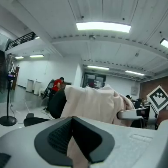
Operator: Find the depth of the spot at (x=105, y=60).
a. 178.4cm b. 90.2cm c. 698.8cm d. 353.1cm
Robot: d
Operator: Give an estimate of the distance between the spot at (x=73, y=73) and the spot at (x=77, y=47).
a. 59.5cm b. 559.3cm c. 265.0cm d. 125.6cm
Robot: d
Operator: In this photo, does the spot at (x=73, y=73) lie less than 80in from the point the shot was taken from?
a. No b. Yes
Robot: a
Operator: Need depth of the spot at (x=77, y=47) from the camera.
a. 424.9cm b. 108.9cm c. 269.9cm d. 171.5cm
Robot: c
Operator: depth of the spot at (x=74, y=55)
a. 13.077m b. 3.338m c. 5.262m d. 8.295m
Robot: b
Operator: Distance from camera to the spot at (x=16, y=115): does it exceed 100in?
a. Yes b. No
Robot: b
